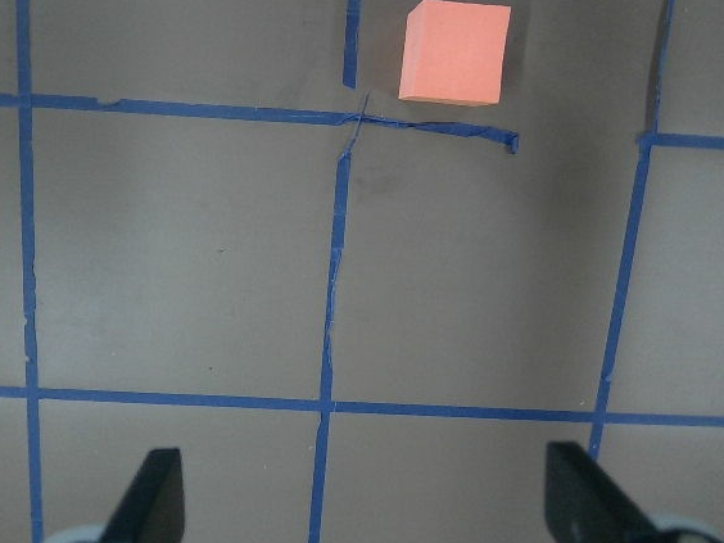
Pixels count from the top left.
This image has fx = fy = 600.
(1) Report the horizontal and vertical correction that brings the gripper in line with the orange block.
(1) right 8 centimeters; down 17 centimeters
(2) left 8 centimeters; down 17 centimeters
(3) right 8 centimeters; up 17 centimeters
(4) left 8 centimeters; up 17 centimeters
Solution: (3)
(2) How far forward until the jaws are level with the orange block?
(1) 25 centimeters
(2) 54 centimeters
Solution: (1)
